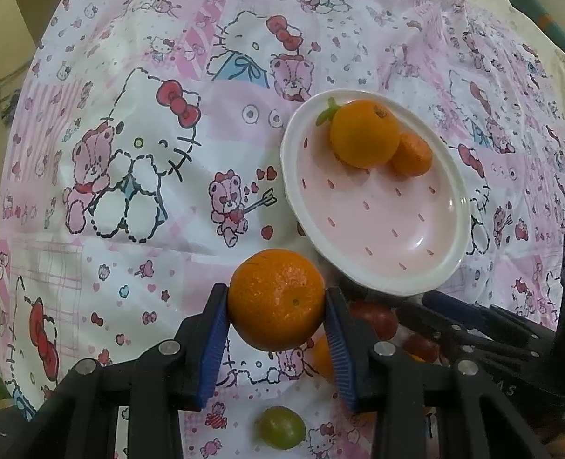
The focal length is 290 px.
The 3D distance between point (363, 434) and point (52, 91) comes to 0.412m.
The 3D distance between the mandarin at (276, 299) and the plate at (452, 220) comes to 0.225m.
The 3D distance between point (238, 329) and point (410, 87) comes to 0.334m.
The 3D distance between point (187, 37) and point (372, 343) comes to 0.284m.
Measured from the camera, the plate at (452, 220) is 0.247m away.
